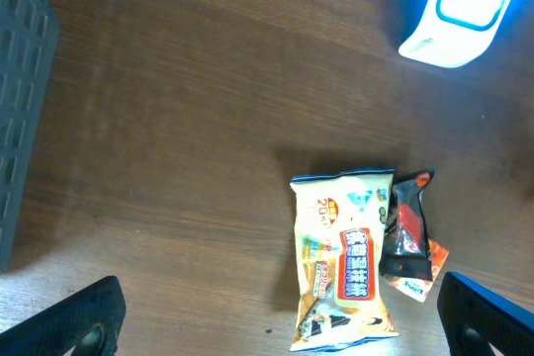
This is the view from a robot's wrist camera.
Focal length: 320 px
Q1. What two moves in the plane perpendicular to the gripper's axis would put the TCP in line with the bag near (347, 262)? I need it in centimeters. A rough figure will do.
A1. right by 7 / down by 18

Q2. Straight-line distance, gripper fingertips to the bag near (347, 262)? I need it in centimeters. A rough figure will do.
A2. 30

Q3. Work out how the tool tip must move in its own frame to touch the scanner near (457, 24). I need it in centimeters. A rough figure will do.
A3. right by 19 / up by 7 / forward by 31

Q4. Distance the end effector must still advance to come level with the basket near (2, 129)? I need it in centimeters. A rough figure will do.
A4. 21

